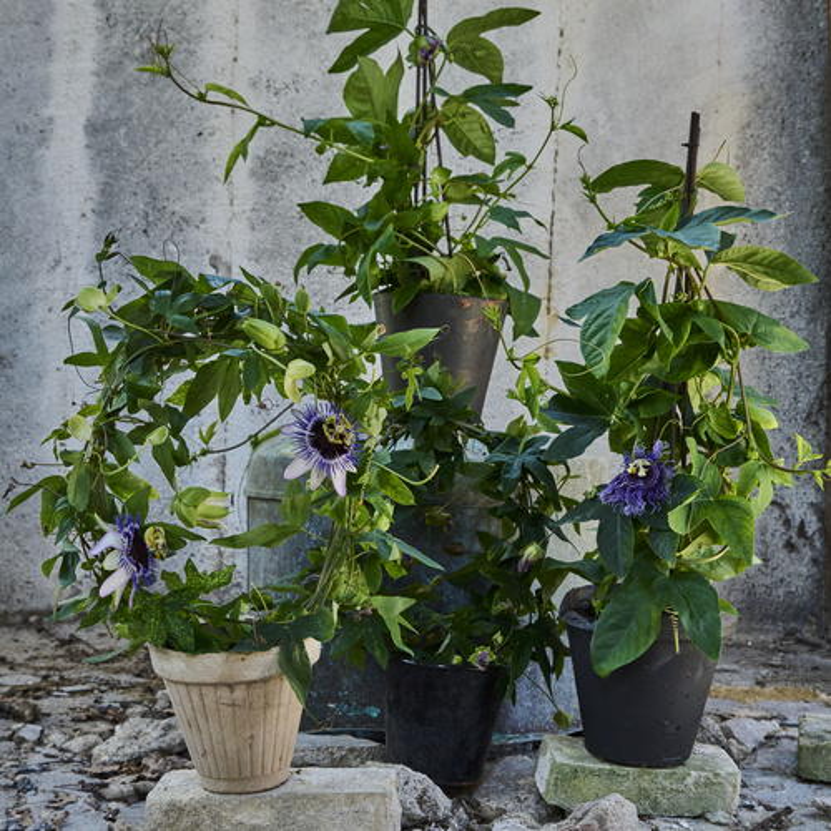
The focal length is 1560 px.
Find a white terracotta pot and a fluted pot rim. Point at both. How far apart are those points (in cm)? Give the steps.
White terracotta pot: at (235, 715), depth: about 132.6 cm
Fluted pot rim: at (221, 663), depth: about 130.8 cm
Offset across the image: about 4.8 cm
Depth offset = 132.6 - 130.8 = 1.8 cm
Distance = sqrt(offset across the image^2 + depth offset^2) = sqrt(4.8^2 + 1.8^2) = 5.1 cm
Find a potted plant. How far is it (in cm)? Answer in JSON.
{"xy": [471, 580], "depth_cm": 163.7}
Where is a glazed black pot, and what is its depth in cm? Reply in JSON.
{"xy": [639, 693], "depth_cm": 147.5}
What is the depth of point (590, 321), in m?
1.35
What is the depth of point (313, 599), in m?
1.35
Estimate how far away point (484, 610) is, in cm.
159.2
